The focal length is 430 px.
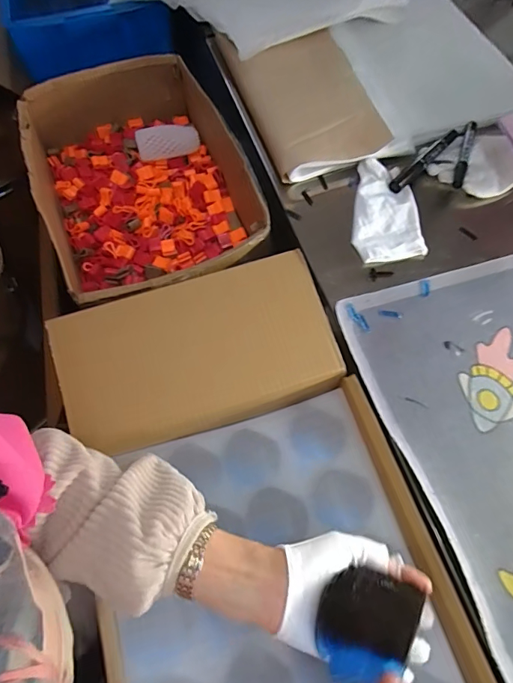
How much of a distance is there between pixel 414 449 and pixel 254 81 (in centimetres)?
56.3

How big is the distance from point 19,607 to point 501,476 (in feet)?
1.38

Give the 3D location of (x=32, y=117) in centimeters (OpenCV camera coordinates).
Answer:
(-37.4, -37.4, 67.2)

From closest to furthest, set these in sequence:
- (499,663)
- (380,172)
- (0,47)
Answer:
(499,663), (380,172), (0,47)

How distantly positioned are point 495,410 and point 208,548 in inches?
12.87

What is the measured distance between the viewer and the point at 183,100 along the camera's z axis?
742 millimetres

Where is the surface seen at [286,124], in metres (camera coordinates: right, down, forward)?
(0.043, -0.317, 0.610)

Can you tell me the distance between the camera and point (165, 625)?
1.378 ft

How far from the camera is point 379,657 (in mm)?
353

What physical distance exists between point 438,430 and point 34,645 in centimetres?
39.0

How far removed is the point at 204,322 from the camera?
467 millimetres

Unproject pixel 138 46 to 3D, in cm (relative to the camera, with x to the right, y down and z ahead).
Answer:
(-22.8, -57.1, 78.2)

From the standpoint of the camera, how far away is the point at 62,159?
722 millimetres

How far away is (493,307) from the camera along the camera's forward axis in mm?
519

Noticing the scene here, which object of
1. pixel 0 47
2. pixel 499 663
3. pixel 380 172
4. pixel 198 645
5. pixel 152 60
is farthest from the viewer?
pixel 0 47

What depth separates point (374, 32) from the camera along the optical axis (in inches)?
26.96

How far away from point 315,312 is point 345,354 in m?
0.06

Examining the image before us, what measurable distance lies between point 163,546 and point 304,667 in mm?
223

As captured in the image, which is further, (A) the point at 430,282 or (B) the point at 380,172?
(B) the point at 380,172

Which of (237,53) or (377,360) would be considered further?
(237,53)

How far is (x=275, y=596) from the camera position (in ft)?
1.10

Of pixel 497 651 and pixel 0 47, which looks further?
pixel 0 47

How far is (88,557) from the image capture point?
31.4cm
